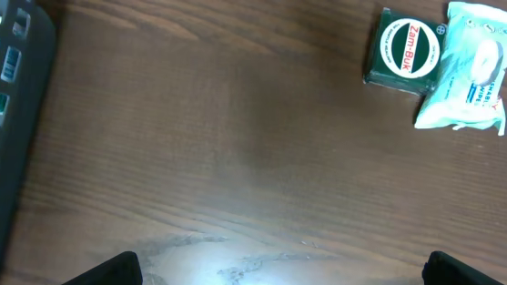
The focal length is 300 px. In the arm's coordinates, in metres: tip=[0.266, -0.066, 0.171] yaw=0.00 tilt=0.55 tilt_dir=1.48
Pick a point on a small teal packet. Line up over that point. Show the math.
Small teal packet: pixel (489, 35)
Going straight down, the gripper lands at: (267, 218)
Gap right in the picture ≈ 0.195 m
Gap up in the picture ≈ 0.167 m
Picture right, in the arm's axes = (cos(yaw), sin(yaw)) = (cos(0.00), sin(0.00)) = (1.000, 0.000)
Picture up, in the arm's axes = (-sin(yaw), cos(yaw)) = (0.000, 1.000)
Move = gap right × picture right + gap up × picture up = 0.195 × (1.000, 0.000) + 0.167 × (0.000, 1.000) = (0.195, 0.167) m
Goal = tip + move = (0.266, -0.066) + (0.195, 0.167) = (0.461, 0.101) m
Length of the move = √(0.195² + 0.167²) = 0.257 m
Lined up before the move (within 0.02 m)? 0.257 ≥ 0.02, so no
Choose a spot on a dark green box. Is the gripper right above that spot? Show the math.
Dark green box: pixel (401, 66)
Going straight down, the gripper lands at: (267, 218)
Gap right in the picture ≈ 0.118 m
Gap up in the picture ≈ 0.138 m
Picture right, in the arm's axes = (cos(yaw), sin(yaw)) = (cos(0.00), sin(0.00)) = (1.000, 0.000)
Picture up, in the arm's axes = (-sin(yaw), cos(yaw)) = (0.000, 1.000)
Move = gap right × picture right + gap up × picture up = 0.118 × (1.000, 0.000) + 0.138 × (0.000, 1.000) = (0.118, 0.138) m
Goal = tip + move = (0.266, -0.066) + (0.118, 0.138) = (0.384, 0.072) m
Length of the move = √(0.118² + 0.138²) = 0.182 m
Lined up (within 0.02 m)? 0.182 ≥ 0.02, so no
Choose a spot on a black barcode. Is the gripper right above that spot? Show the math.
Black barcode: pixel (14, 54)
Going straight down, the gripper lands at: (267, 218)
Gap right in the picture ≈ -0.201 m
Gap up in the picture ≈ 0.129 m
Picture right, in the arm's axes = (cos(yaw), sin(yaw)) = (cos(0.00), sin(0.00)) = (1.000, 0.000)
Picture up, in the arm's axes = (-sin(yaw), cos(yaw)) = (0.000, 1.000)
Move = gap right × picture right + gap up × picture up = -0.201 × (1.000, 0.000) + 0.129 × (0.000, 1.000) = (-0.201, 0.129) m
Goal = tip + move = (0.266, -0.066) + (-0.201, 0.129) = (0.065, 0.063) m
Length of the move = √((-0.201)² + 0.129²) = 0.239 m
Lined up (within 0.02 m)? 0.239 ≥ 0.02, so no
